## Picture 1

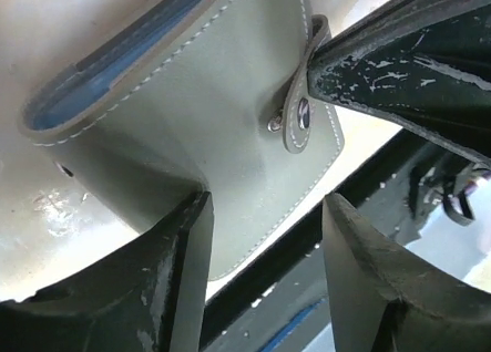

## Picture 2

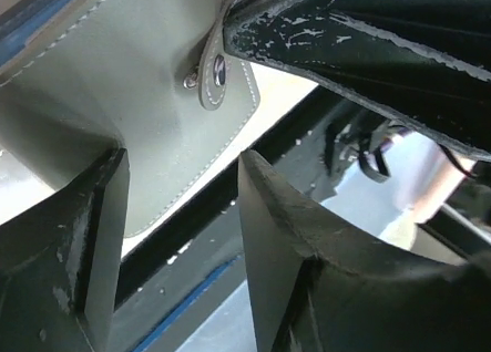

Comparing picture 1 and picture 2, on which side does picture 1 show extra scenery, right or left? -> left
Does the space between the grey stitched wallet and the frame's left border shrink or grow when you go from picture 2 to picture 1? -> grow
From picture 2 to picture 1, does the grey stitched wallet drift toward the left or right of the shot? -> right
